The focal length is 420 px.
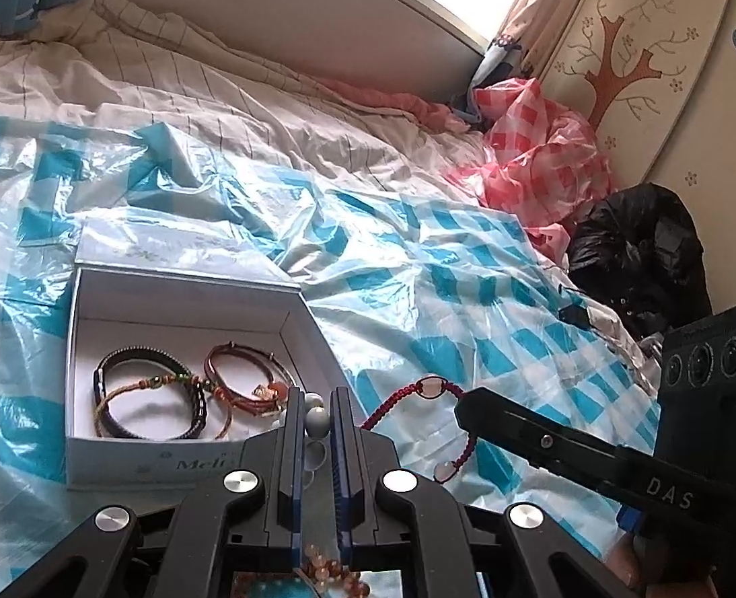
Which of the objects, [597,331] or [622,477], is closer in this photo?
[622,477]

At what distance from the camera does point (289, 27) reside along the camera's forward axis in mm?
917

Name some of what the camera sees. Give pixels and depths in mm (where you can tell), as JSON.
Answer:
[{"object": "white bead bracelet", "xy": [317, 422]}, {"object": "black bag", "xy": [637, 255], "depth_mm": 934}, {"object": "black bracelet", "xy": [149, 397]}, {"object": "red cord bracelet", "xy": [408, 397]}, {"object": "red-brown bracelet", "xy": [247, 383]}, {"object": "open white box", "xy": [153, 464], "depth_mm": 177}]

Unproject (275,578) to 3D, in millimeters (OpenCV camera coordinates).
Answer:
(-45, 155, 187)

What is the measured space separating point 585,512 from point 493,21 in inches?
64.32

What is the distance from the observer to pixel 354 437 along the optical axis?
10.0cm

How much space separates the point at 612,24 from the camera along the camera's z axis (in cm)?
123.2

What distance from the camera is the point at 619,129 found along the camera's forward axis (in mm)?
1323

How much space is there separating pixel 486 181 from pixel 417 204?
337 millimetres

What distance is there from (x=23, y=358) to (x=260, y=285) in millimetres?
187

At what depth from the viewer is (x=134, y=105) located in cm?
50.4

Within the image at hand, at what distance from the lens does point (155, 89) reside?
56.9 cm

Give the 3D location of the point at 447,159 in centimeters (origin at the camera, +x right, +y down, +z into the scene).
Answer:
(23.2, -39.3, 112.2)

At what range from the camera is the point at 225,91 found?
2.231ft

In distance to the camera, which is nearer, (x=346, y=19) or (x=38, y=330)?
(x=38, y=330)

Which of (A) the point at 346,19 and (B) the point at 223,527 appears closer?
(B) the point at 223,527

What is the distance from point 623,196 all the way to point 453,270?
82.3 centimetres

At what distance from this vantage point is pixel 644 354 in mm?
815
